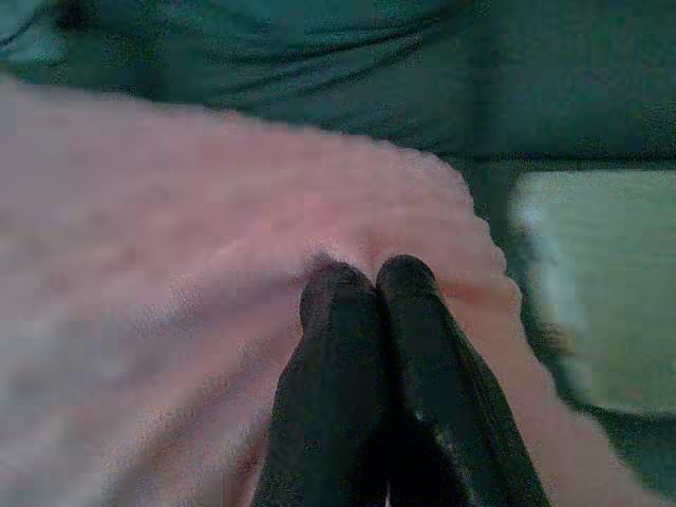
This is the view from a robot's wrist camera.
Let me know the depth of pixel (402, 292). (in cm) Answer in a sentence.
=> Pixel (402, 292) appears at a camera distance of 7.7cm.
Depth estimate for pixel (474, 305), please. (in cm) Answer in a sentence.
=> Judging by eye, pixel (474, 305) is 12.9cm from the camera.
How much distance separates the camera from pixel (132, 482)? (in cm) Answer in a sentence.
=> In camera coordinates, pixel (132, 482) has a depth of 8.0cm.
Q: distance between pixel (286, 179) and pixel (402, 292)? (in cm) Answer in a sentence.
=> The distance from pixel (286, 179) to pixel (402, 292) is 9.2cm.
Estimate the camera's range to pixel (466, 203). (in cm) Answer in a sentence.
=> Seen from the camera, pixel (466, 203) lies at a depth of 19.5cm.
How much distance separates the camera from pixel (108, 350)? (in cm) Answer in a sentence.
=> Pixel (108, 350) has a depth from the camera of 9.5cm.
